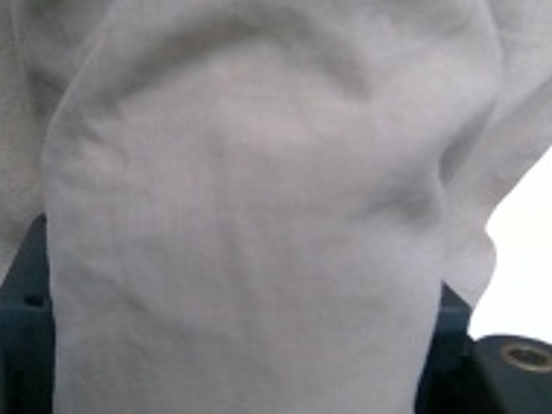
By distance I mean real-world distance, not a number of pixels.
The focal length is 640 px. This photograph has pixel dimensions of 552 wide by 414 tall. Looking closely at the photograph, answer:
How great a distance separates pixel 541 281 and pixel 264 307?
0.314 metres

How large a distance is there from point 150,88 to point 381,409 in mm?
43

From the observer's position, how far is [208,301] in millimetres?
66

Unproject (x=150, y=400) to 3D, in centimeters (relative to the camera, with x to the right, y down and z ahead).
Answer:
(-1.4, 2.1, 6.7)

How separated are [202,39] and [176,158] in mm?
13

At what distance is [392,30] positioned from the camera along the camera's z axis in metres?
0.070

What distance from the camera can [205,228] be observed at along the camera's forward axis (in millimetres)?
66

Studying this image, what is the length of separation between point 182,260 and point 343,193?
0.018 metres

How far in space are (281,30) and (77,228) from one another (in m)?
0.031

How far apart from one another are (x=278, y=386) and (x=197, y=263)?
0.051 ft

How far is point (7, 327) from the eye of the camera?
0.077 m

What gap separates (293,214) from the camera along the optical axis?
0.219ft

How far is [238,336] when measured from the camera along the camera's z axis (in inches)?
2.61

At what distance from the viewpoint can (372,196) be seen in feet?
0.227

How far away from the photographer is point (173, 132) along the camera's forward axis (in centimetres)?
6.7

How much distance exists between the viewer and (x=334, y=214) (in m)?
0.068

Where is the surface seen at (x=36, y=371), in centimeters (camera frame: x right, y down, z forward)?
(-3.1, 2.1, 7.8)

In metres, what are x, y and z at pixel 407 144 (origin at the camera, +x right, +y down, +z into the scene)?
(0.013, -0.006, 0.070)
